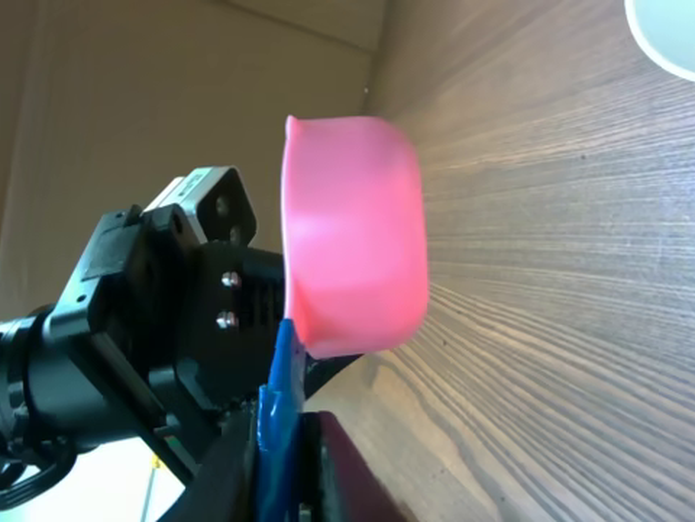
Estimate how far the pink scoop sits to the left or right of the gripper tips.
=> 1.6 cm right
1.8 cm forward along the gripper axis — would that still leave it short of the pink scoop?
A. No
B. Yes
=> B
